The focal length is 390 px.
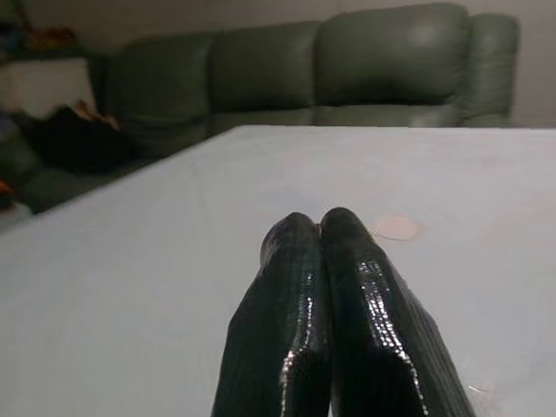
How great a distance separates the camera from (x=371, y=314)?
62 mm

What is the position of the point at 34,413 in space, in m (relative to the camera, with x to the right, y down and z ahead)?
(-0.123, 0.104, 0.198)

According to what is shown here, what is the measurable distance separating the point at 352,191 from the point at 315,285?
37.0cm

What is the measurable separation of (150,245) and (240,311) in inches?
12.17

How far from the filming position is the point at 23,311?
0.919 feet

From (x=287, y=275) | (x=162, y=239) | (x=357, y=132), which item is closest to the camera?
(x=287, y=275)

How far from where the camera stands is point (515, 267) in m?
0.275

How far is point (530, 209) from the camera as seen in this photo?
13.91 inches

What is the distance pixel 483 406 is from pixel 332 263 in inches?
6.27

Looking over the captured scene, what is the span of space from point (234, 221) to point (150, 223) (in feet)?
0.296

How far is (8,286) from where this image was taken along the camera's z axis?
31.2 centimetres

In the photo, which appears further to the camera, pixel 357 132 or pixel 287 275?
pixel 357 132

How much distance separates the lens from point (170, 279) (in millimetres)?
300

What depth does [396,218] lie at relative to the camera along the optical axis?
361 mm

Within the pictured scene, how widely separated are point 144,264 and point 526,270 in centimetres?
29.3

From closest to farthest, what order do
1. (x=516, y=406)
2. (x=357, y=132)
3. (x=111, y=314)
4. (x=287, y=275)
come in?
(x=287, y=275)
(x=516, y=406)
(x=111, y=314)
(x=357, y=132)

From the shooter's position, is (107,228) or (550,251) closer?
(550,251)

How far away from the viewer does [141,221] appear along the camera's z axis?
40.7 cm

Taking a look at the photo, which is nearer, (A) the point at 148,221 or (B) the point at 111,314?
(B) the point at 111,314

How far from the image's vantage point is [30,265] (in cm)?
34.2

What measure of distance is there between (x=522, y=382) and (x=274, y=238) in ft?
0.589

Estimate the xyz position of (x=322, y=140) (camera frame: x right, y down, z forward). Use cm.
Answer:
(8.9, -13.6, 76.8)

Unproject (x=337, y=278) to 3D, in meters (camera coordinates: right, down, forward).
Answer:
(0.011, 0.013, 0.070)
